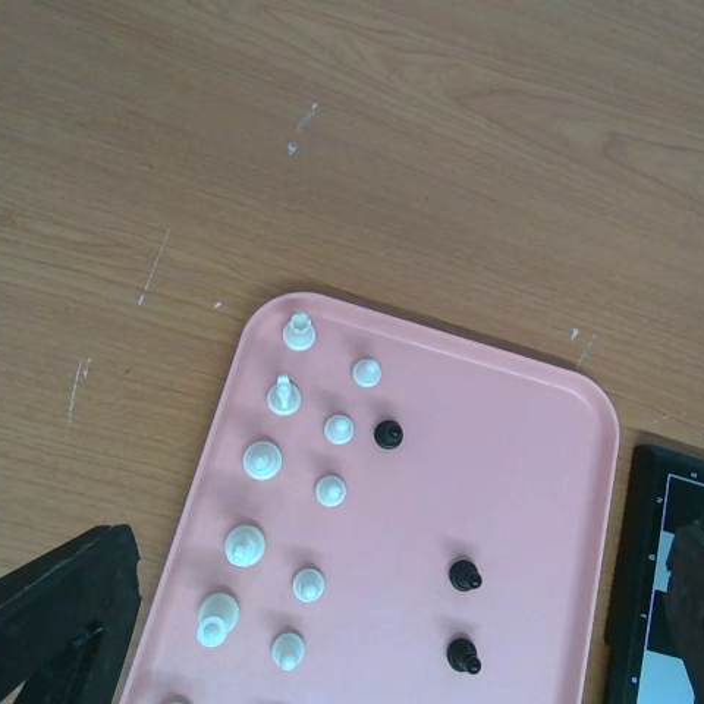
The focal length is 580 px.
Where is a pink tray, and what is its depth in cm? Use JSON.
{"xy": [497, 480], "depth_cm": 32.1}
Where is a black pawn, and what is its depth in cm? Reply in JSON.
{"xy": [461, 651], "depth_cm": 29.1}
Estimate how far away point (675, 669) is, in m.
0.30
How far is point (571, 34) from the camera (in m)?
0.41
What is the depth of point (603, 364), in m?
0.35
